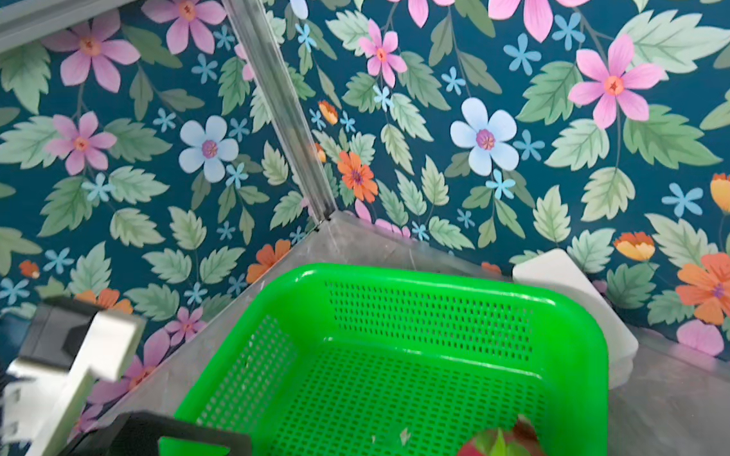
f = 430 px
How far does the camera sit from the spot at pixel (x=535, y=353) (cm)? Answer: Its depth is about 43.2 cm.
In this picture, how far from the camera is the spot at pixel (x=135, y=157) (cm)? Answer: It's about 59.3 cm away.
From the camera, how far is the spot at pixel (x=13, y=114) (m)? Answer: 0.499 m.
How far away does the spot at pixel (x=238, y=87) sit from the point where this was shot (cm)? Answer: The spot at pixel (x=238, y=87) sits about 66.3 cm away.
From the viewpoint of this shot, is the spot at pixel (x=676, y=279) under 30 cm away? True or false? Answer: False
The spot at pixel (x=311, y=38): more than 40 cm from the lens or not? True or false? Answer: True
